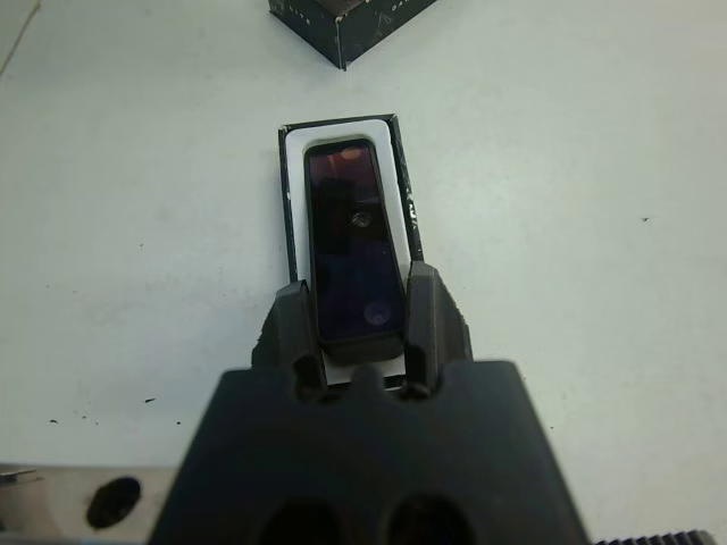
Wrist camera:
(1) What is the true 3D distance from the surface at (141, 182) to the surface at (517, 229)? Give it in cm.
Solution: 17.1 cm
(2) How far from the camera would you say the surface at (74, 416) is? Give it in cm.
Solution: 12.4 cm
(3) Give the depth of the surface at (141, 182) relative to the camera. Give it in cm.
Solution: 15.0 cm
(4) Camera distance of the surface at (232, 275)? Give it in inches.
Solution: 5.6 in
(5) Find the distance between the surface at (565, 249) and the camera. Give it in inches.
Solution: 6.1 in
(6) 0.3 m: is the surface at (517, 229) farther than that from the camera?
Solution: no
